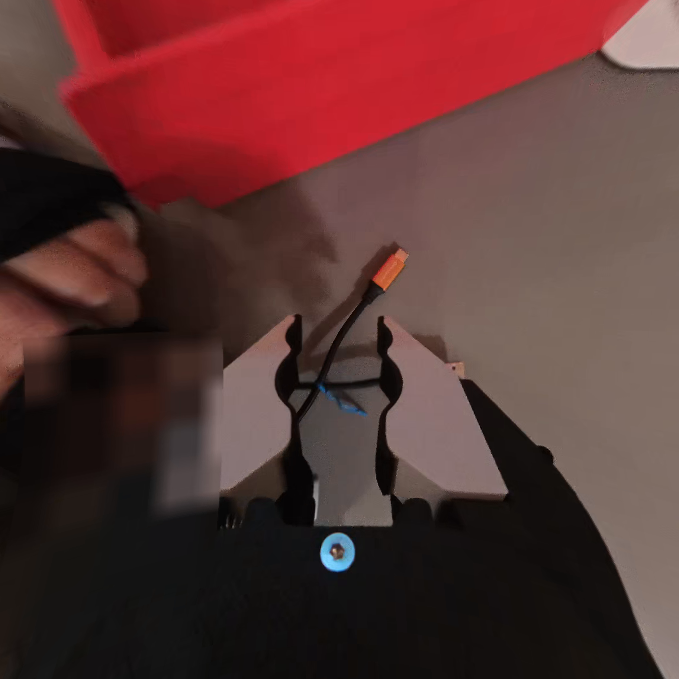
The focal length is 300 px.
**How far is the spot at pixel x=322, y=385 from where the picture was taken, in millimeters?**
173 mm

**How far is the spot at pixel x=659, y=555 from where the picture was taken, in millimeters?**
185 mm

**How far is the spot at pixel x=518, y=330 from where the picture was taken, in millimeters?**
187 mm

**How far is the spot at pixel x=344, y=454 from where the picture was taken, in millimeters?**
184 mm

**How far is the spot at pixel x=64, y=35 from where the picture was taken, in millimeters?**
187 mm

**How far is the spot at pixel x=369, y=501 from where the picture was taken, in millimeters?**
183 mm

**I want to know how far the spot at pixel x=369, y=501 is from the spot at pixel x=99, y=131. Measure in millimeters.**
212 mm

